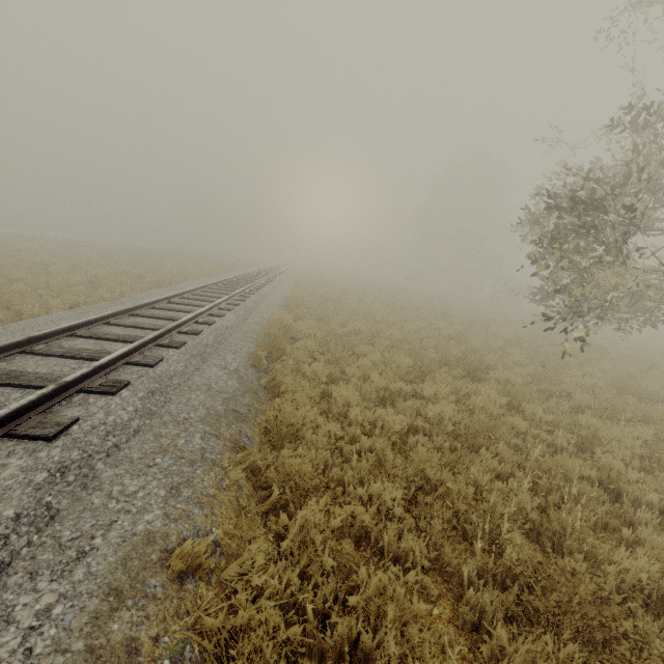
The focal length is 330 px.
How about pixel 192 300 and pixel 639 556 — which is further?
pixel 192 300

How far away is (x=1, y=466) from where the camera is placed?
287cm

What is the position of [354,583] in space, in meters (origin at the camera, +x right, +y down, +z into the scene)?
(0.17, 1.95, 2.58)

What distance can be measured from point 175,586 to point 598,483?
16.8 feet

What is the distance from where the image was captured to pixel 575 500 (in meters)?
4.27

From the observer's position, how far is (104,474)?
3158 millimetres

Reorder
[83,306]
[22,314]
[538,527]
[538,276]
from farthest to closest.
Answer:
1. [83,306]
2. [22,314]
3. [538,276]
4. [538,527]

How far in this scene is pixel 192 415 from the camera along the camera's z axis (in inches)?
174

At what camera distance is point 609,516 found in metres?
4.14

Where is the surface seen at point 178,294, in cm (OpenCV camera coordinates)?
(-525, -130, 1139)

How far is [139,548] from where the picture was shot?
8.25 feet

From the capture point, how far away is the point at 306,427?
4727 mm

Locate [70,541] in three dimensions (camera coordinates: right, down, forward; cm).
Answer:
(-194, 155, 246)

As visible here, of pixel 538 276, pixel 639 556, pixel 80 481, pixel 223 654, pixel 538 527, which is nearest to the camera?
pixel 223 654

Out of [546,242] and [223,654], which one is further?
[546,242]

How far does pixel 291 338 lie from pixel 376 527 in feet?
24.5

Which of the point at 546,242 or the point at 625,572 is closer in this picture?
the point at 625,572

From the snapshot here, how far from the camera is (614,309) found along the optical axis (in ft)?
26.8

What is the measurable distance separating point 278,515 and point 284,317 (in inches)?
256

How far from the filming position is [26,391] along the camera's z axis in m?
4.12

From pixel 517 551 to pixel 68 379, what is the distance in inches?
209

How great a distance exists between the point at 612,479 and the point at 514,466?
1.36 meters
